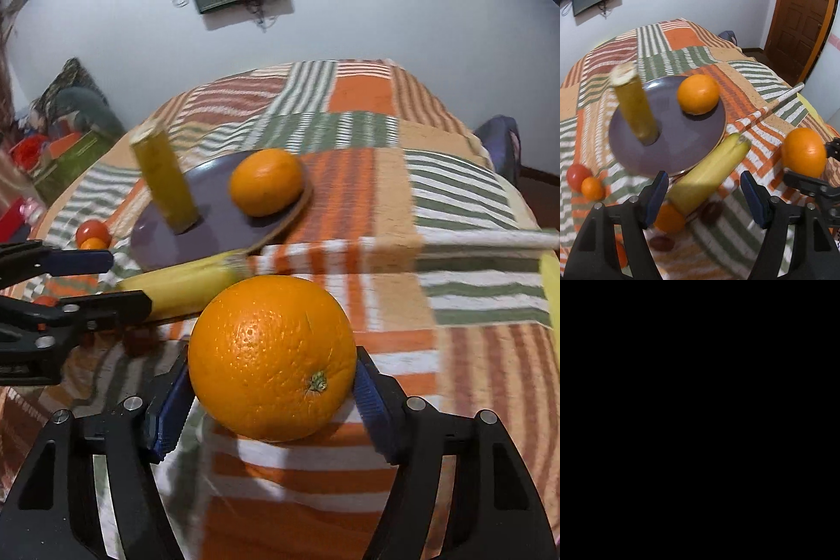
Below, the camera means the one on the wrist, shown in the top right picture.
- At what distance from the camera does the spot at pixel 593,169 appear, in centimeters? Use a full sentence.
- In this image, the depth of the spot at pixel 593,169 is roughly 16.2 centimeters.
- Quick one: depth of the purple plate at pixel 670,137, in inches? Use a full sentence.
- The estimated depth of the purple plate at pixel 670,137 from the camera is 7.5 inches.
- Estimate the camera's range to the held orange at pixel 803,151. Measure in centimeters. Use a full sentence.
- The held orange at pixel 803,151 has a depth from the camera of 10.0 centimeters.
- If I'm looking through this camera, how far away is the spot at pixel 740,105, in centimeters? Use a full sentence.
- The distance between the lens and the spot at pixel 740,105 is 21.5 centimeters.
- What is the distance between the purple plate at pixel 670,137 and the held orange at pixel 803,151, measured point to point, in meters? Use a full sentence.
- distance from the purple plate at pixel 670,137 to the held orange at pixel 803,151 is roughly 0.171 meters
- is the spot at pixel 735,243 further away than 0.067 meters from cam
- Yes.
